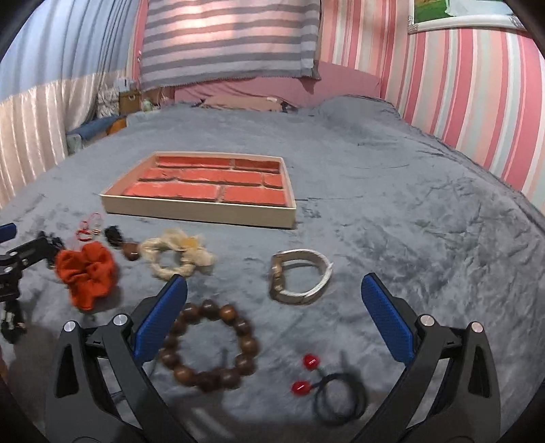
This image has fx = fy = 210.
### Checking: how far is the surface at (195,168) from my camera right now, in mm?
473 millimeters

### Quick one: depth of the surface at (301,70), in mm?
1521 millimeters

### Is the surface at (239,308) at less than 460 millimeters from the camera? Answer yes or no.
yes

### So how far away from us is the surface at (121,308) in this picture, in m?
0.165 meters

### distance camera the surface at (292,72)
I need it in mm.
1566 millimeters

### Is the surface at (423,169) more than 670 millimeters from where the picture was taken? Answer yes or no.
no

